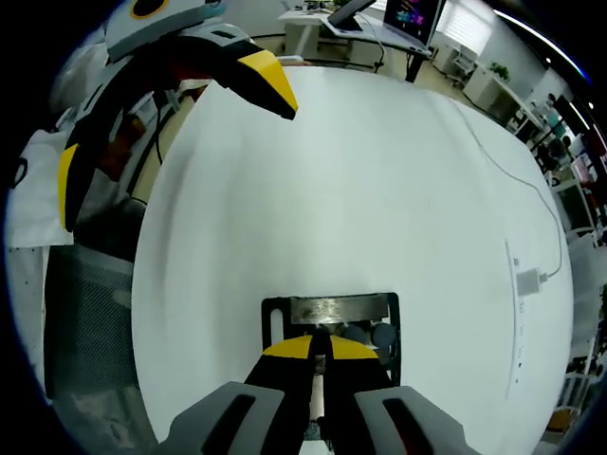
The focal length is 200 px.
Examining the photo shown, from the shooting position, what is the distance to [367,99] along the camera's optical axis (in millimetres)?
305

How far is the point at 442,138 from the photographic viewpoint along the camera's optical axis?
0.29 m

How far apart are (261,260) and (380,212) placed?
144mm

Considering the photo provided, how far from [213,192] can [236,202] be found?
0.04 metres

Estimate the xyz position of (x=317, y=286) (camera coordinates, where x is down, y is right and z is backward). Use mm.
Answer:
(45, 4, -193)

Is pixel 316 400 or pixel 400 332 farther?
pixel 400 332

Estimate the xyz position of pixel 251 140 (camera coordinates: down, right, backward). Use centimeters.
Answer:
(-14.2, -8.7, -24.9)

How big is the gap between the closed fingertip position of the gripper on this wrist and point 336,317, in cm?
2.3

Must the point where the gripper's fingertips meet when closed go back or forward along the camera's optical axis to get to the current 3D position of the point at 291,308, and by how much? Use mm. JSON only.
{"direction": "forward", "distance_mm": 19}

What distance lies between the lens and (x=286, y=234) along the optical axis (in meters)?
0.21

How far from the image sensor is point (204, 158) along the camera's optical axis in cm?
23.6

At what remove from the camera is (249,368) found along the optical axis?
162mm

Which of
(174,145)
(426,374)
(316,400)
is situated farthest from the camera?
(174,145)

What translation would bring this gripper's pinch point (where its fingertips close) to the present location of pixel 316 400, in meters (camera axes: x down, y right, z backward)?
(0.076, -0.001, -0.009)

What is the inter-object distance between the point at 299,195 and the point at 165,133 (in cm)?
179.9

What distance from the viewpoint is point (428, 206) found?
234mm

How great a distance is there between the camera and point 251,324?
17.7 cm

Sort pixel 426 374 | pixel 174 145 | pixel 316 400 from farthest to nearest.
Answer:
pixel 174 145
pixel 426 374
pixel 316 400

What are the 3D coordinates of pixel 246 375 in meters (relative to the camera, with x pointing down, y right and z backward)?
(0.133, -0.066, -0.159)

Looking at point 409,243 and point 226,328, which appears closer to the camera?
point 226,328

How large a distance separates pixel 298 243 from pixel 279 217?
36mm

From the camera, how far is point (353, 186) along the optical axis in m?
0.23

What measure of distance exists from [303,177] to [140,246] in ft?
0.76

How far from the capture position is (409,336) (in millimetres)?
182

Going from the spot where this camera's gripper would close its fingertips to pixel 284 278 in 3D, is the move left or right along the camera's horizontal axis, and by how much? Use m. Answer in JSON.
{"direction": "left", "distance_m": 0.033}

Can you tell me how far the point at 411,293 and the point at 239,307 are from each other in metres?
0.18

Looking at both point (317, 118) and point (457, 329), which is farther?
point (317, 118)
